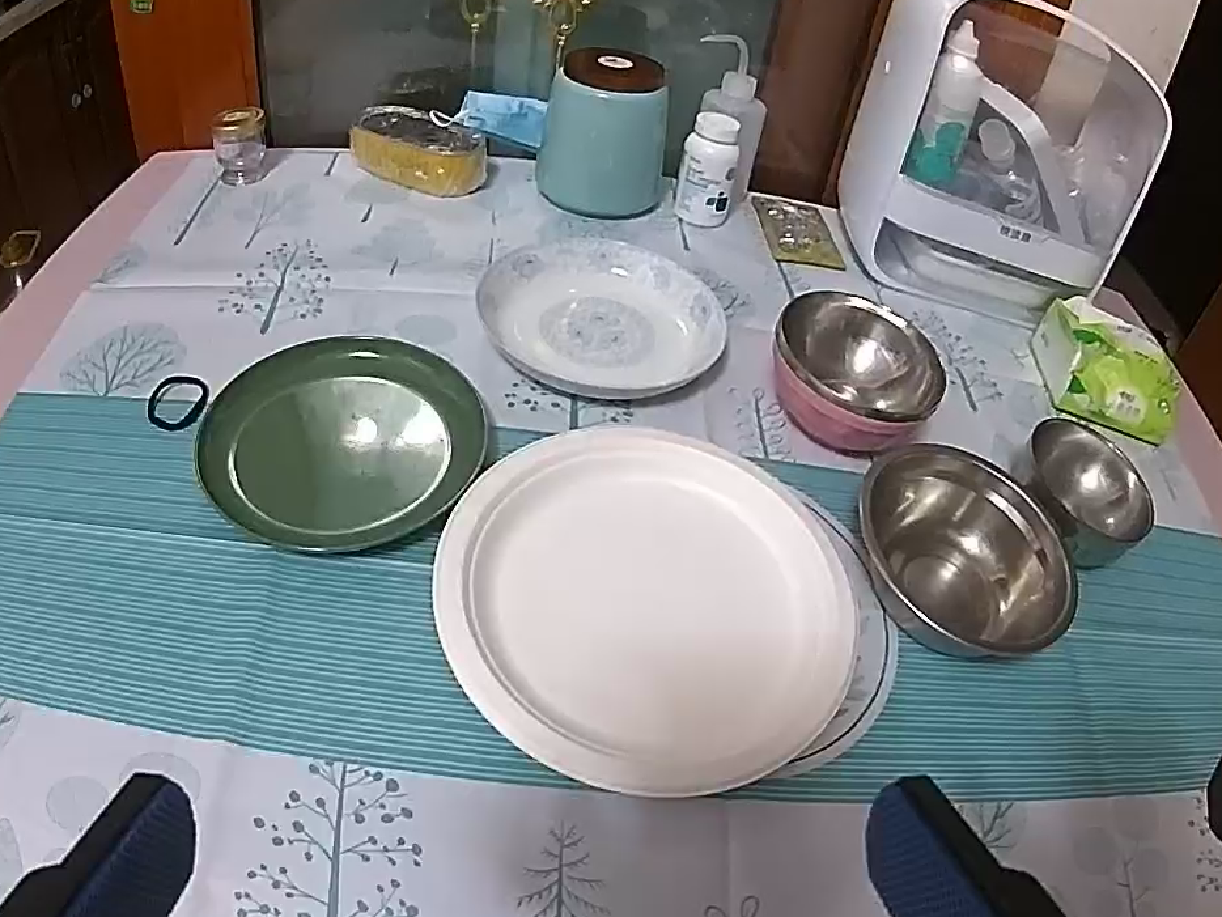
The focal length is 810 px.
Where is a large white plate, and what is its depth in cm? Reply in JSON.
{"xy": [640, 605], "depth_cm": 42.7}
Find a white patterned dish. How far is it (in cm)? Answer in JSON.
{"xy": [595, 315], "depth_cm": 56.7}
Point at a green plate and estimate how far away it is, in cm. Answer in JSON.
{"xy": [334, 445], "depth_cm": 46.9}
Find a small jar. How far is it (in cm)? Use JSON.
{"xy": [240, 132], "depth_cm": 64.1}
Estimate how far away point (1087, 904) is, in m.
0.33
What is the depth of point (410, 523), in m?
0.43
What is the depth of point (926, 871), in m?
0.09
